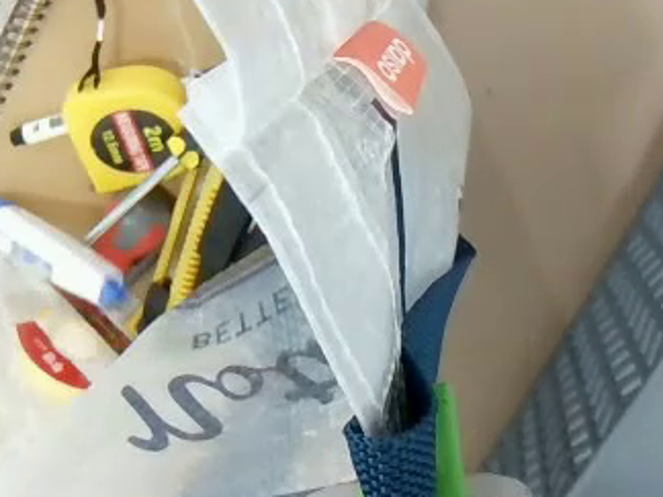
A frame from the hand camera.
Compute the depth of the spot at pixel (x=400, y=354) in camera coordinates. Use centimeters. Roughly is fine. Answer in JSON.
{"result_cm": 11}

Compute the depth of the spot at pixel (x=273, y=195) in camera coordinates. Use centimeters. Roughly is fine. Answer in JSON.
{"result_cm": 10}

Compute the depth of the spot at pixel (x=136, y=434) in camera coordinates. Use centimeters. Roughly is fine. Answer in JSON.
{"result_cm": 15}

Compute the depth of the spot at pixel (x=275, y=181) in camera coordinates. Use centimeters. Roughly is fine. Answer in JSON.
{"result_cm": 10}

